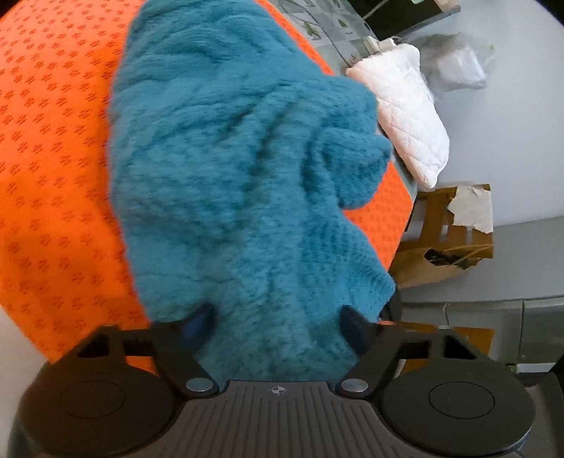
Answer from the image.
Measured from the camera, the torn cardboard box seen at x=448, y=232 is 922 mm away.
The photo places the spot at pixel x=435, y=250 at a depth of 829 mm.
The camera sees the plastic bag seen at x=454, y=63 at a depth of 470 mm.
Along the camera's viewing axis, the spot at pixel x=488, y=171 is 917 mm out.
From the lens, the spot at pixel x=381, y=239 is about 435 mm away.
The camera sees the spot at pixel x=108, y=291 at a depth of 187 mm.
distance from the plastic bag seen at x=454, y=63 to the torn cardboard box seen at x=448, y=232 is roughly 667 mm
